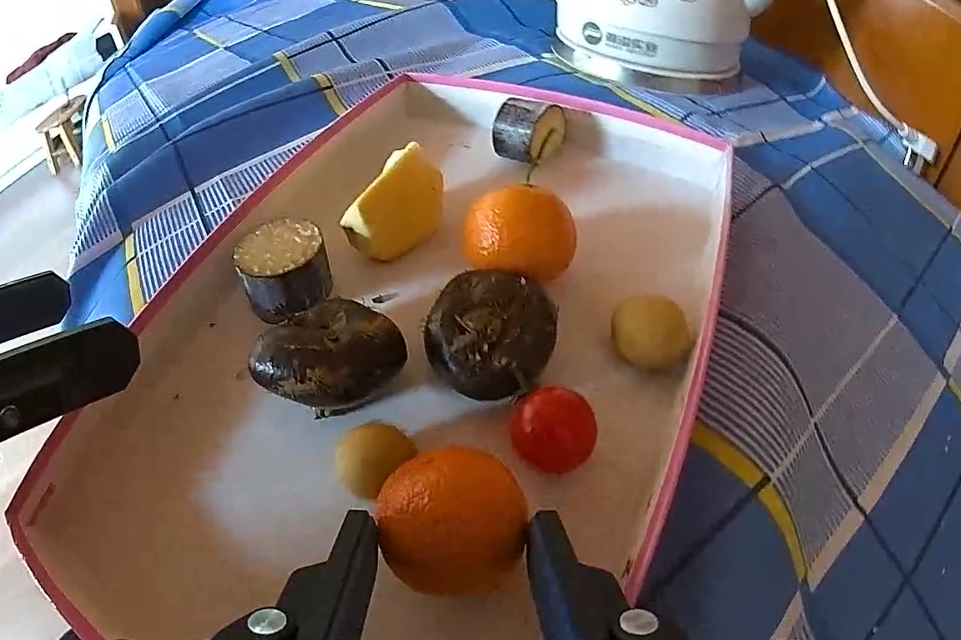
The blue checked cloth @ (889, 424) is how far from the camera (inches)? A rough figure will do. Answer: 6 in.
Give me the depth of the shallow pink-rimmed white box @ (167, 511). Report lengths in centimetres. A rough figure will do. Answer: 16 cm.
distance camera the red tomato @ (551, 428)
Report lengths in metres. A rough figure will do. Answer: 0.14 m.
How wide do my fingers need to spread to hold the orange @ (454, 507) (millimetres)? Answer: 36 mm.
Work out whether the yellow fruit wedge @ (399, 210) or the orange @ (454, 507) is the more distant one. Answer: The yellow fruit wedge.
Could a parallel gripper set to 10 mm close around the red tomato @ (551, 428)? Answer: No.
